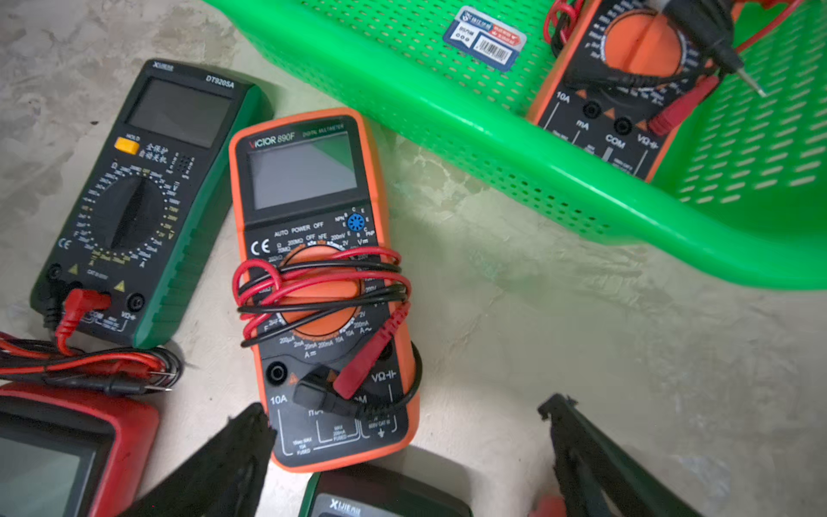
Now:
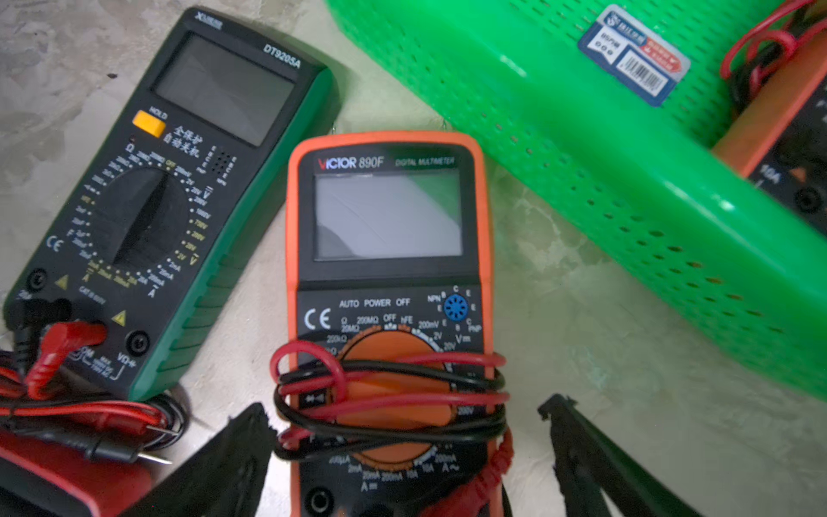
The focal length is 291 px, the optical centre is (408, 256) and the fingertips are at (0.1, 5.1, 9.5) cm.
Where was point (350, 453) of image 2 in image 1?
[293, 333]
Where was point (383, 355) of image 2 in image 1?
[307, 260]
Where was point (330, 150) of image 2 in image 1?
[256, 134]
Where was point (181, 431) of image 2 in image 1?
[178, 374]
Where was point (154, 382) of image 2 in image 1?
[151, 331]
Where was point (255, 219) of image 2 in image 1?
[214, 200]
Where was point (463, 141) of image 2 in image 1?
[348, 112]
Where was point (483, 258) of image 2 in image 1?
[371, 185]
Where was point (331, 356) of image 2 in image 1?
[270, 265]
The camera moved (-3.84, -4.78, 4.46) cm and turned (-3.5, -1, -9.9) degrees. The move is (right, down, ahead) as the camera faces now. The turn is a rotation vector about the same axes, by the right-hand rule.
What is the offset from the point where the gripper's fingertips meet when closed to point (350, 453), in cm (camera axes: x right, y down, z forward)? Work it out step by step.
Same point in image 1: (293, 333)
Lens distortion: small
With the camera's turn undone = (293, 333) rotated by (3.5, 1, 9.9) degrees = (290, 294)
Disparity in y = 294 - 453 = -159 px
Pixels from centre = 294 - 256 = 38 px
Depth = (focal length × move down - pixels from centre × move ahead) / disparity = (291 × (-4.78) - 38 × 4.46) / (-159) = (-1390.98 - 169.48) / (-159) = -1560.46 / (-159) = 9.8 cm
Right of the camera ≈ -2.0 cm
Down from the camera ≈ 6.2 cm
From the fingertips = (right, down, depth) - fingertips = (-2.0, 6.2, 9.8) - (0.1, 5.1, 9.5) = (-2.1, 1.1, 0.3) cm
Between the fingers? maybe
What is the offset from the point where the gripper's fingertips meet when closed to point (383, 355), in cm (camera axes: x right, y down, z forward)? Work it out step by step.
Same point in image 1: (307, 260)
Lens distortion: small
With the camera's turn undone = (307, 260) rotated by (3.5, 1, 9.9) degrees = (315, 225)
Disparity in y = 225 - 355 = -130 px
Pixels from centre = 225 - 256 = -31 px
Depth = (focal length × move down - pixels from centre × move ahead) / disparity = (291 × (-4.78) - (-31) × 4.46) / (-130) = (-1390.98 - (-138.26)) / (-130) = -1252.72 / (-130) = 9.6 cm
Right of the camera ≈ -0.8 cm
Down from the camera ≈ 3.1 cm
From the fingertips = (right, down, depth) - fingertips = (-0.8, 3.1, 9.6) - (0.1, 5.1, 9.5) = (-0.9, -2.0, 0.1) cm
Between the fingers? maybe
